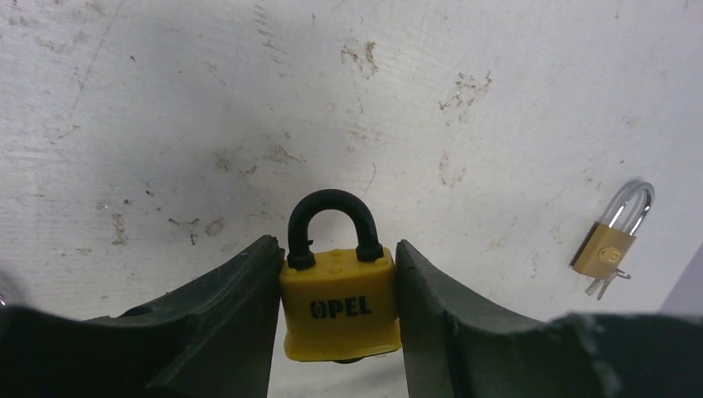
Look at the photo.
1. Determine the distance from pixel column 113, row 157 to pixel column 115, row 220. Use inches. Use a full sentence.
The 3D distance between pixel column 113, row 157 and pixel column 115, row 220 comes to 1.1 inches.
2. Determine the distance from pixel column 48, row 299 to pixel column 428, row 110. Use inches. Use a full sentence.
The 3D distance between pixel column 48, row 299 and pixel column 428, row 110 comes to 7.8 inches.
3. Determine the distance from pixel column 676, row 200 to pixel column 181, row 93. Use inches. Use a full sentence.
The 3D distance between pixel column 676, row 200 and pixel column 181, row 93 comes to 19.7 inches.
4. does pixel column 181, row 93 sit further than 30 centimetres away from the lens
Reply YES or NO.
NO.
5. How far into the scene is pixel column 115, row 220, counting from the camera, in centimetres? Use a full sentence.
Looking through the camera, pixel column 115, row 220 is about 14.8 centimetres away.
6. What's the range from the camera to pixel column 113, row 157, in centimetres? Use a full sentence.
The range from the camera to pixel column 113, row 157 is 13.9 centimetres.
